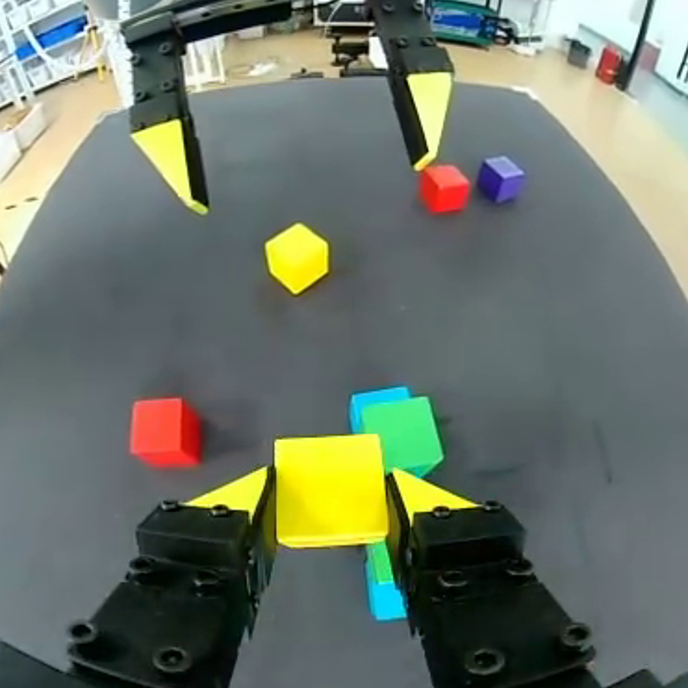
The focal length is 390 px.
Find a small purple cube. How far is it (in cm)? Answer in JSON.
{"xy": [501, 178], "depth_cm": 30.9}
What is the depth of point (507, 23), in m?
2.914
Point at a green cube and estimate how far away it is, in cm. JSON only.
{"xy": [405, 423], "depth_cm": 16.0}
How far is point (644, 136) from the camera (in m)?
2.189
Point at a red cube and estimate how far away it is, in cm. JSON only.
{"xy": [442, 186], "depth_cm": 29.6}
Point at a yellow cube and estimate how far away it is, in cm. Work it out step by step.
Pixel: (299, 253)
Edge pixels: (282, 232), (314, 281)
Apparent span = sqrt((314 - 282)^2 + (281 - 232)^2) = 59 px
Real span: about 4.1 cm
Depth = focal length * real span / apparent span = 390 * 4.1 / 59 = 27.1 cm
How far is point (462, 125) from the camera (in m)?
0.412
